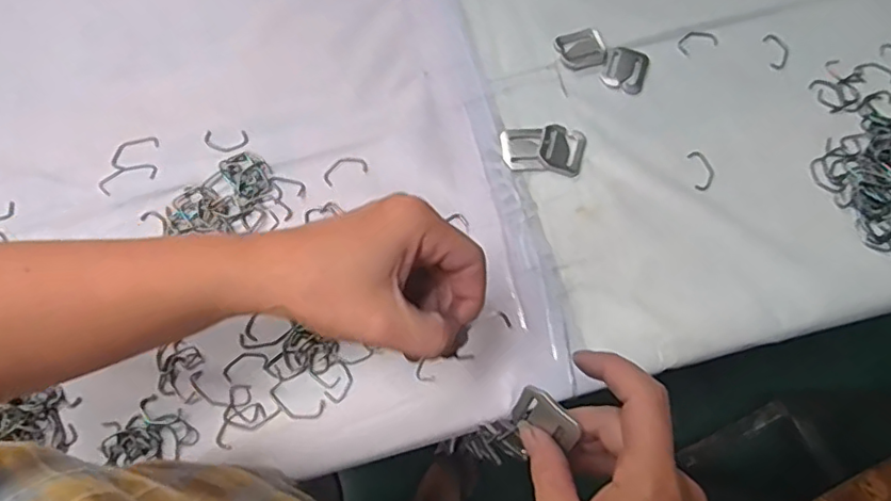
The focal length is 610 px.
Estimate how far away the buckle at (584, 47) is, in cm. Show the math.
Endpoints: (559, 56), (604, 44)
Physical span ≈ 3.9 cm
Apparent span = √((604 - 559)² + (56 - 44)²) = 47 px
Distance = focal length × physical span / apparent span = 610 × 3.9 / 47 = 50.6 cm
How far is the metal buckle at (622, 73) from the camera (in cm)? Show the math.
Endpoints: (628, 48), (614, 89)
Physical span ≈ 3.6 cm
Apparent span = √((628 - 614)² + (89 - 48)²) = 43 px
Distance = focal length × physical span / apparent span = 610 × 3.6 / 43 = 51.1 cm
